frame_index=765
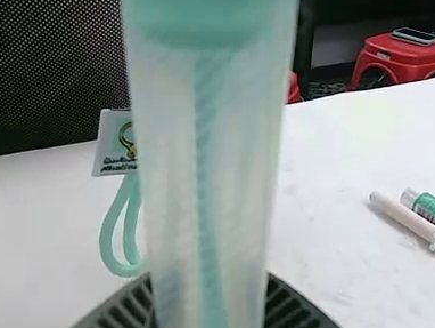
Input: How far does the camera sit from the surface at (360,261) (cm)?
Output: 31.6
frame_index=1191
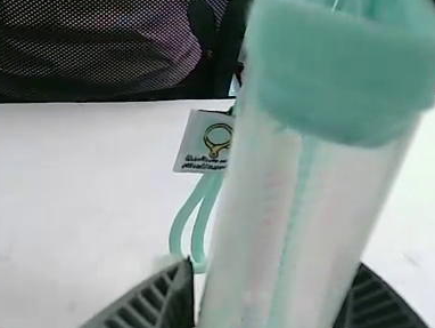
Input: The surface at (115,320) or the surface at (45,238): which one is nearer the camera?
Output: surface at (115,320)
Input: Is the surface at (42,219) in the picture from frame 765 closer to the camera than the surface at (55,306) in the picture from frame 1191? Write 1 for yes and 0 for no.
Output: 0
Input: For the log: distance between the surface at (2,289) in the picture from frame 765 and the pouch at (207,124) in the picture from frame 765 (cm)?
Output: 24.9
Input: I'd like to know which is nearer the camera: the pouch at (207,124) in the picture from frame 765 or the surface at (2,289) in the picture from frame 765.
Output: pouch at (207,124) in the picture from frame 765
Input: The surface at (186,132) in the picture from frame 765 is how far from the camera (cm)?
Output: 12.8
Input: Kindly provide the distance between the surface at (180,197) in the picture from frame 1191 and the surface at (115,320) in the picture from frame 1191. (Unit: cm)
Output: 27.9
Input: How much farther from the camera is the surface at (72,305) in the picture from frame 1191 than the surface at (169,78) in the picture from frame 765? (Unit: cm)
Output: 17.1
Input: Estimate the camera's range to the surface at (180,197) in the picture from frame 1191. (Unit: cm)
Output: 38.1
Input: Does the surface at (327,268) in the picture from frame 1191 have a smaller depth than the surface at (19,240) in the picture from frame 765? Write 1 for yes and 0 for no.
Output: 1
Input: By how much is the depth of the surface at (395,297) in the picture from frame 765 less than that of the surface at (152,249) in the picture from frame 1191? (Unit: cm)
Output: 4.5
